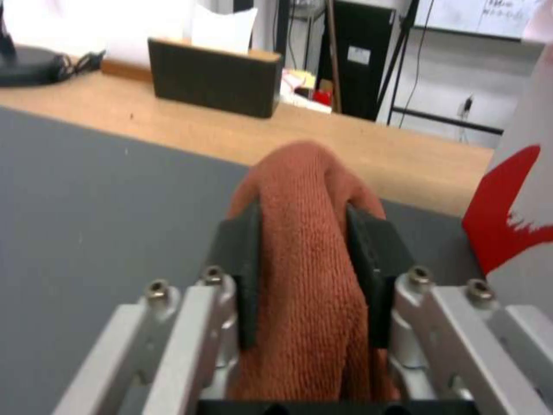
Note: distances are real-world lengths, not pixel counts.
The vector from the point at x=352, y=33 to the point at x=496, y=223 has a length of 2.34m.
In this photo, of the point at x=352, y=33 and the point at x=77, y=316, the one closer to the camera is the point at x=77, y=316.
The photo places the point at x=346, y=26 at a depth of 2.29m.
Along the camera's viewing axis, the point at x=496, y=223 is 0.26m out.
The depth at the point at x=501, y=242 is 0.25m.
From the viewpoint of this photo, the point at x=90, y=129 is 0.42m away.
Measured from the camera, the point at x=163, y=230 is 0.28m away.
